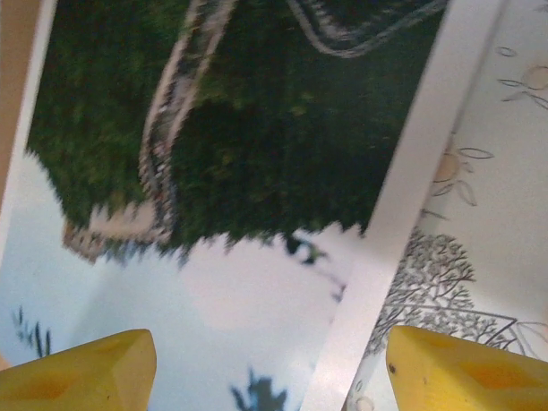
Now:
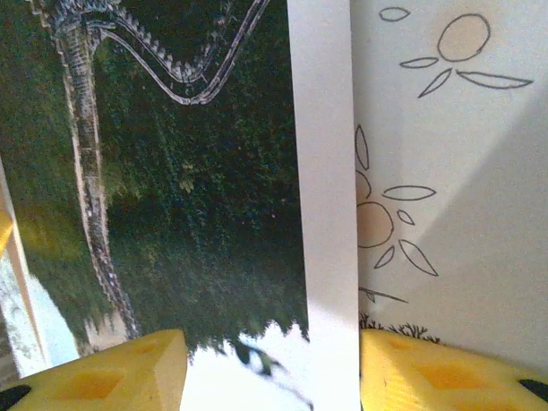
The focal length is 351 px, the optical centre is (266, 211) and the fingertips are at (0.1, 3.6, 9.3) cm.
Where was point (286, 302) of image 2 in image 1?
[355, 208]
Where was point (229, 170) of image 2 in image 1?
[345, 108]
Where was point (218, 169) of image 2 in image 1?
[334, 105]
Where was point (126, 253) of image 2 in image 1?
[194, 151]
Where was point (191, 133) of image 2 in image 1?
[321, 75]
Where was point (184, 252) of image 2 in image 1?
[267, 160]
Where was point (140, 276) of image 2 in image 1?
[201, 172]
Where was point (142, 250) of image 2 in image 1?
[218, 150]
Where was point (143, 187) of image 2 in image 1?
[247, 101]
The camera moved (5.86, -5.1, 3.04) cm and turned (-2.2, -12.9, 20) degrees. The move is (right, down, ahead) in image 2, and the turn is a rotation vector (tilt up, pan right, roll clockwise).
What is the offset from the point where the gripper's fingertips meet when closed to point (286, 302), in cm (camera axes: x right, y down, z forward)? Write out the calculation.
In image 1: (355, 208)
Lens distortion: small
Corrected for the turn = (355, 208) rotated by (2.2, 12.9, -20) degrees = (435, 146)
Disparity in y = 146 - 302 = -156 px
Pixels from centre = 146 - 211 = -65 px
Depth = (focal length * move down - pixels from centre * move ahead) / disparity = (351 * (-5.1) - (-65) * 3.04) / (-156) = (-1790.1 - (-197.6)) / (-156) = -1592.5 / (-156) = 10.2 cm
Right of the camera = (x - centre x) * depth / focal length = (286 - 266) * 10.2 / 351 = 0.6 cm
Down from the camera = (y - centre y) * depth / focal length = (302 - 211) * 10.2 / 351 = 2.6 cm
From the fingertips = (right, down, depth) - fingertips = (0.6, 2.6, 10.2) - (0.1, 3.6, 9.3) = (0.5, -1.0, 0.9) cm
Would closing now pinch that exact spot? maybe
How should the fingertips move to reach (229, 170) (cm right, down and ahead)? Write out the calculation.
In image 1: (345, 108)
Lens distortion: small
Corrected for the turn = (345, 108) rotated by (2.2, 12.9, -20) degrees = (387, 49)
Disparity in x = 387 - 229 = 158 px
Pixels from centre = 387 - 266 = 121 px
Depth = (focal length * move right - pixels from centre * move ahead) / disparity = (351 * 5.86 - 121 * 3.04) / 158 = (2056.86 - 367.84) / 158 = 1689.02 / 158 = 10.7 cm
Right of the camera = (x - centre x) * depth / focal length = (229 - 266) * 10.7 / 351 = -1.1 cm
Down from the camera = (y - centre y) * depth / focal length = (170 - 211) * 10.7 / 351 = -1.2 cm
From the fingertips = (right, down, depth) - fingertips = (-1.1, -1.2, 10.7) - (0.1, 3.6, 9.3) = (-1.2, -4.8, 1.4) cm
Would closing now pinch that exact spot? no
